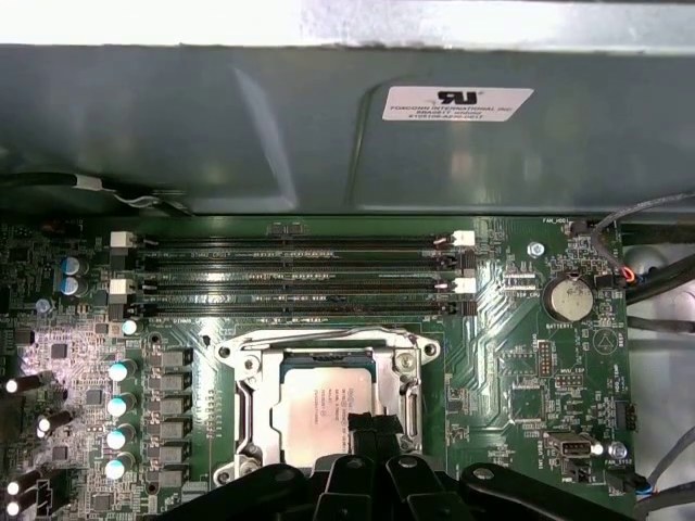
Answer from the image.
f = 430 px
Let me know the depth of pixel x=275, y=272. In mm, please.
198 mm.
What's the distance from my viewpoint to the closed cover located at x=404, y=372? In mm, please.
192 mm.
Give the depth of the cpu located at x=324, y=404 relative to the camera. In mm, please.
187 mm.
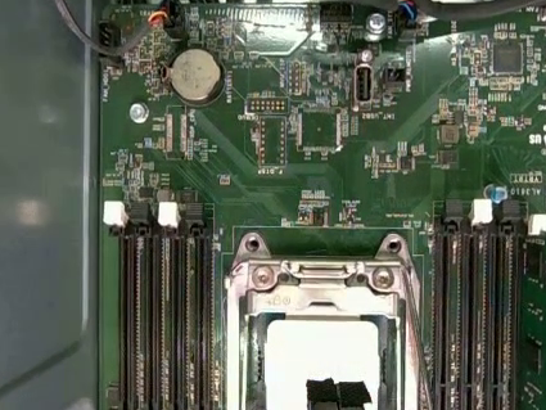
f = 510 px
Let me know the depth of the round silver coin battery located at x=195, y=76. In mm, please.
199 mm.
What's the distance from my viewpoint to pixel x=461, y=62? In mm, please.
196 mm.
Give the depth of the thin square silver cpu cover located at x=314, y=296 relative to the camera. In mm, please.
195 mm.
